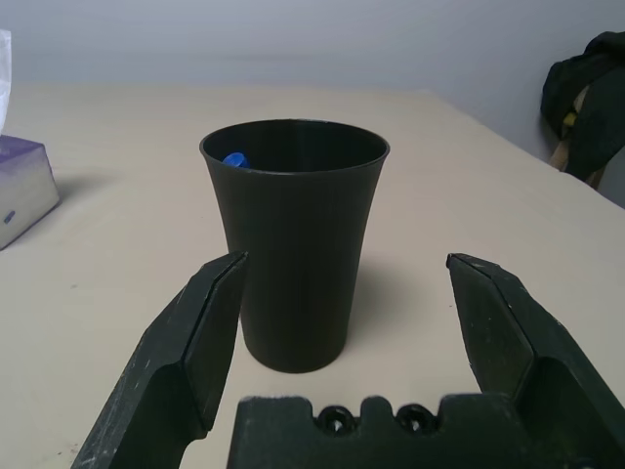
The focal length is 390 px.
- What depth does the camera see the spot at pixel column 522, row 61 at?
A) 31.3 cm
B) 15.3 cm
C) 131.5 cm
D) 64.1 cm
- C
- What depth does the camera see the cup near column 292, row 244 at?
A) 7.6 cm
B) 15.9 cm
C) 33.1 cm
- B
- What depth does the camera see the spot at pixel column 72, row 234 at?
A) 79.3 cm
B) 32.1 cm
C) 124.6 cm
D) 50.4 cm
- B
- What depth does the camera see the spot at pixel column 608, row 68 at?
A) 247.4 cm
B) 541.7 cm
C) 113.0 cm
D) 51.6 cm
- C
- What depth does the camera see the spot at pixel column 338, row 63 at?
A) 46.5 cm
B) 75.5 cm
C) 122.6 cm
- C
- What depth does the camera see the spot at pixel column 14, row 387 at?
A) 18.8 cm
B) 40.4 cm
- A
